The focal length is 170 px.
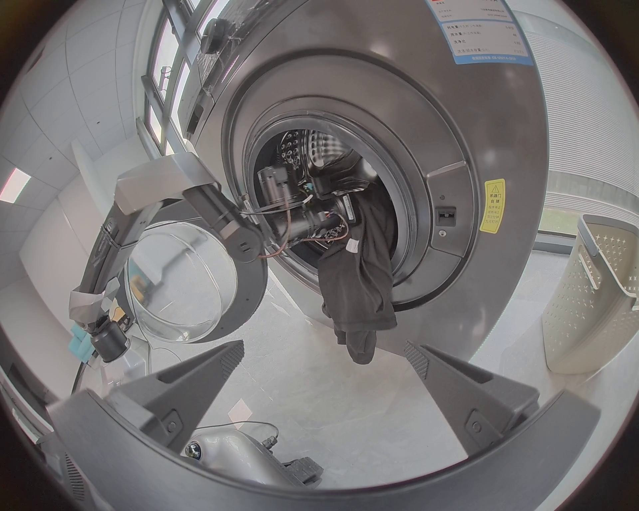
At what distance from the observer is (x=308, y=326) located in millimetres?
671

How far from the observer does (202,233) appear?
33.8cm

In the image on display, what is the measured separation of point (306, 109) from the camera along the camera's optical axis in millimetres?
156

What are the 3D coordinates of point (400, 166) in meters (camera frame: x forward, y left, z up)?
(0.151, -0.080, 0.088)

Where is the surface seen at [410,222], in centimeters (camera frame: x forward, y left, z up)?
(18.3, -10.4, 3.7)

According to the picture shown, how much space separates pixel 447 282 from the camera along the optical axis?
19.7 cm

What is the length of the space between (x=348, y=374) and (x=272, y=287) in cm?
66.0

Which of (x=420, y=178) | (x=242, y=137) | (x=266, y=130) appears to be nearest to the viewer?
(x=420, y=178)

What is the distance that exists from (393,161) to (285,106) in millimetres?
143

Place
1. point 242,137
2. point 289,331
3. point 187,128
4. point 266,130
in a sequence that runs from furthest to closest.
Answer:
point 289,331 → point 187,128 → point 242,137 → point 266,130

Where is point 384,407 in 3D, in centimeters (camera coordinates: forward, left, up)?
(34.9, -17.2, -40.7)

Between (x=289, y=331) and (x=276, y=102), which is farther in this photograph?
(x=289, y=331)

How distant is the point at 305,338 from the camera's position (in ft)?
2.06

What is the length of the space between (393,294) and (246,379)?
2.149 ft

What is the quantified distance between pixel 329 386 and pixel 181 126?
82.6 cm

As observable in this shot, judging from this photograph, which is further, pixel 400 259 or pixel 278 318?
pixel 278 318

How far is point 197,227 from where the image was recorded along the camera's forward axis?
12.95 inches

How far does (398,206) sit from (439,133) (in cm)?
8.6

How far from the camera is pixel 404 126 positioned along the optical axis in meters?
0.12

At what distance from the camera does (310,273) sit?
1.398 ft

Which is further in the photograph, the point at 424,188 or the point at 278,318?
the point at 278,318

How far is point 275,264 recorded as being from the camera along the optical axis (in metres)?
0.50

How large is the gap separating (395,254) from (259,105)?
27.4 cm
